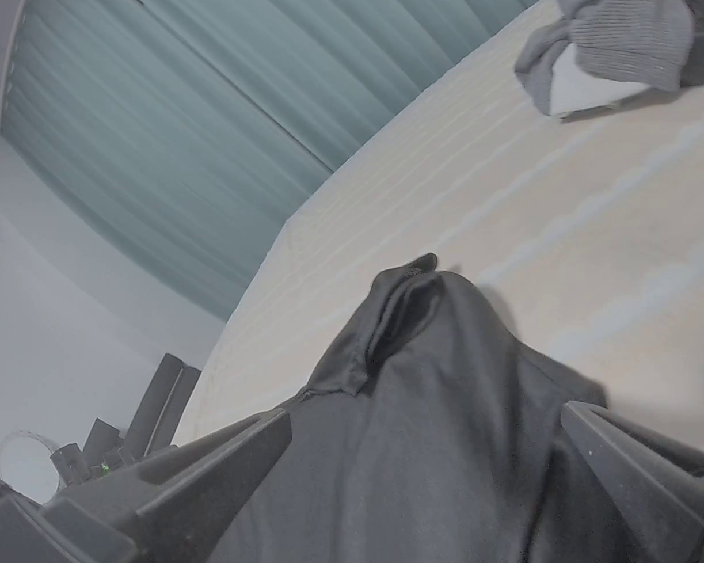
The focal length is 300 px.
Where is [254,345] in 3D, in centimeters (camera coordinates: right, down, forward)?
(-19.7, 12.6, 59.6)

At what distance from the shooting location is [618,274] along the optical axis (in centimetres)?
11.4

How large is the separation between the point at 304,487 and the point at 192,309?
2.484 metres

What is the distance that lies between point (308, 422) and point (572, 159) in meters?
0.319

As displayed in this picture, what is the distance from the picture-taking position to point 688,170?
0.311 ft

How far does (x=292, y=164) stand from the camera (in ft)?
4.977

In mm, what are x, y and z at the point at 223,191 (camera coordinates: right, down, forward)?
(-779, -513, 1709)

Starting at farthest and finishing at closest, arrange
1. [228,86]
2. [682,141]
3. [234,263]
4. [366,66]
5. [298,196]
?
[234,263] > [298,196] > [228,86] > [366,66] > [682,141]

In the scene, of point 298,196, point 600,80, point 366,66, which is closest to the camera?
point 600,80

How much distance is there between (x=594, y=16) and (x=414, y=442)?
0.318 m

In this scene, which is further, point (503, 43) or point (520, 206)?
point (503, 43)

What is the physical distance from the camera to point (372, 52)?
3.556 feet

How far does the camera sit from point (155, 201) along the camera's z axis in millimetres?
1797

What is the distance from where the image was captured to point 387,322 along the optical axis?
0.213 metres

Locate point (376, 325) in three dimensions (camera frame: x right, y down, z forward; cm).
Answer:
(1.7, 3.2, 21.7)

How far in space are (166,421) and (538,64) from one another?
241.5 centimetres

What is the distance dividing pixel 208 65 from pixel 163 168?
694 millimetres

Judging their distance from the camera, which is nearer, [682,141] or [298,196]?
[682,141]

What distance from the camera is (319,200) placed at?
3.664ft

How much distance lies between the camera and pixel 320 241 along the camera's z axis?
0.661 m

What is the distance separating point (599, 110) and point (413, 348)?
263 mm

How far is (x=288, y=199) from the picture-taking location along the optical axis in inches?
65.56

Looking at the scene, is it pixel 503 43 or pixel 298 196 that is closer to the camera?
pixel 503 43
